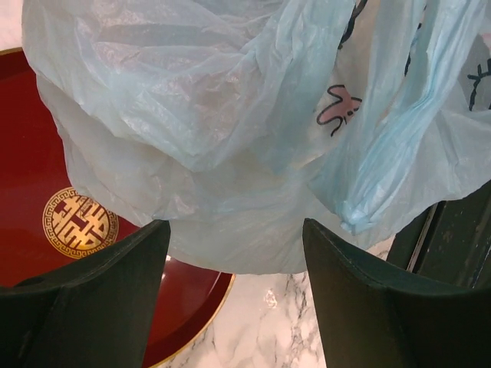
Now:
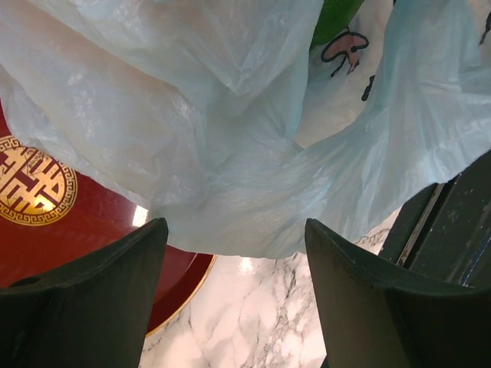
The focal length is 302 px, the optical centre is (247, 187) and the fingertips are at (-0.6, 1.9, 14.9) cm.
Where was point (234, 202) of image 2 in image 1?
[239, 224]
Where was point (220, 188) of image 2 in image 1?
[224, 214]
